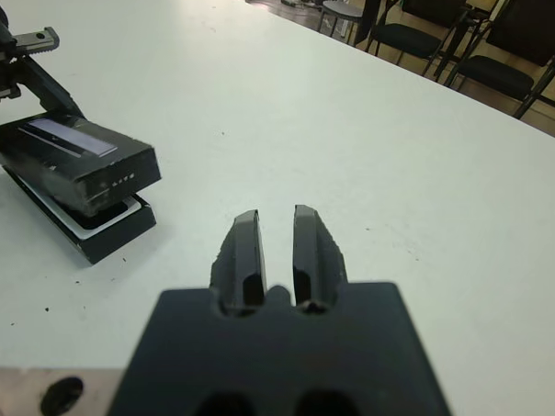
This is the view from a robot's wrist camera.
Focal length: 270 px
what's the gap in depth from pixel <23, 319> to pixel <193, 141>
14.0 cm
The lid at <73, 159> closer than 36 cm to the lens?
yes
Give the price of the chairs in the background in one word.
Unknown
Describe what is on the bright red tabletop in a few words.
The tabletop is white, not red; a box is on it.
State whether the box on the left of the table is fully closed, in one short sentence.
No, its lid is raised and tilted above the base.
